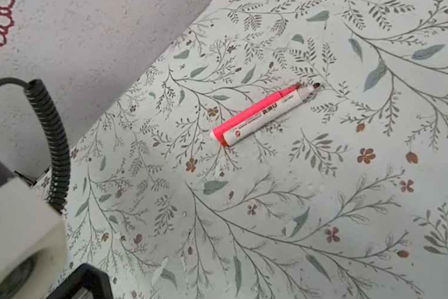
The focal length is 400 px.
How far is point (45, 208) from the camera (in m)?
0.108
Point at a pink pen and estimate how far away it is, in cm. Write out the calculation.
Pixel: (285, 99)
Endpoints: (216, 140), (310, 85)
Span in pixels = √((310 − 216)² + (140 − 85)²) = 109 px
Real span ≈ 12.6 cm
Depth = focal length × real span ÷ span in pixels = 400 × 12.6 ÷ 109 = 46.2 cm
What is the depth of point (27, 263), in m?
0.109
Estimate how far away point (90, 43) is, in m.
0.704
